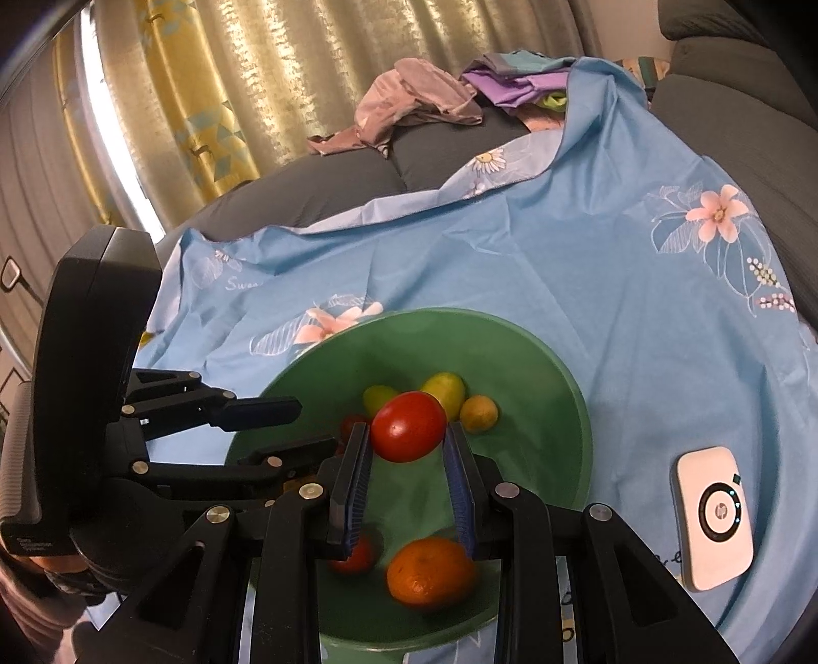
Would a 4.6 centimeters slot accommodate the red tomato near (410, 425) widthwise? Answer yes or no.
yes
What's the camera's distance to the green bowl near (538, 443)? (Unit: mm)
174 millimeters
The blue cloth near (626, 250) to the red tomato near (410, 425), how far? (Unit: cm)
40.3 centimeters
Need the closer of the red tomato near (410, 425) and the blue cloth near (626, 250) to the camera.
the red tomato
